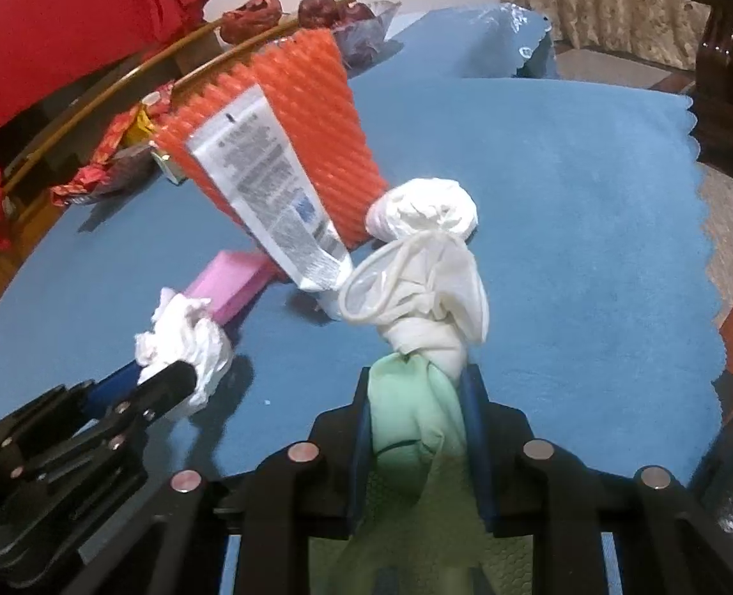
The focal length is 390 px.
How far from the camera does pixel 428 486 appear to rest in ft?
0.315

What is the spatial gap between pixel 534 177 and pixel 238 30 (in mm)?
1375

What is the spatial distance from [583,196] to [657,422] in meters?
0.157

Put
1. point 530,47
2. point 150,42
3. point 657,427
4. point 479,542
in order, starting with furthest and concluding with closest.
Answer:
point 150,42, point 530,47, point 657,427, point 479,542

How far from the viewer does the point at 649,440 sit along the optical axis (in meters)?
0.126

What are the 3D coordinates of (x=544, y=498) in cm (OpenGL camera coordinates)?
(3.2, -3.9, -6.2)

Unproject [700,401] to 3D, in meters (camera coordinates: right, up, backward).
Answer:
(0.147, -0.050, -0.124)

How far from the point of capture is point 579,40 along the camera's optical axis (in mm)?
1589

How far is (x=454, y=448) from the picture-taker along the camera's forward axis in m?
0.098

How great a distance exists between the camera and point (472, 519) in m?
0.092

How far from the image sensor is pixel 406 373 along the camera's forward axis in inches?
4.32

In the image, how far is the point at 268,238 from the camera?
0.180 metres

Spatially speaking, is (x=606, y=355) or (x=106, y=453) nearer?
(x=106, y=453)

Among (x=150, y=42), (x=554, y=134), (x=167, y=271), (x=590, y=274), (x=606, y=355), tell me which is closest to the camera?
(x=606, y=355)

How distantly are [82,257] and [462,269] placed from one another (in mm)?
642

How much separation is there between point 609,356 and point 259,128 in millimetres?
193

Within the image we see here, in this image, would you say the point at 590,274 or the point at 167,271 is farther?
the point at 167,271

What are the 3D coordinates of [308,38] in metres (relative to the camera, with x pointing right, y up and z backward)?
(-0.032, 0.124, -0.160)

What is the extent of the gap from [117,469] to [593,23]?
93.35 inches

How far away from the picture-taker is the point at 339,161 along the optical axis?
0.209m

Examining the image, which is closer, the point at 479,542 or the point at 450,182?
the point at 479,542

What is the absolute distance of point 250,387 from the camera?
8.85 inches

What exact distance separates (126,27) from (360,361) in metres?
1.456
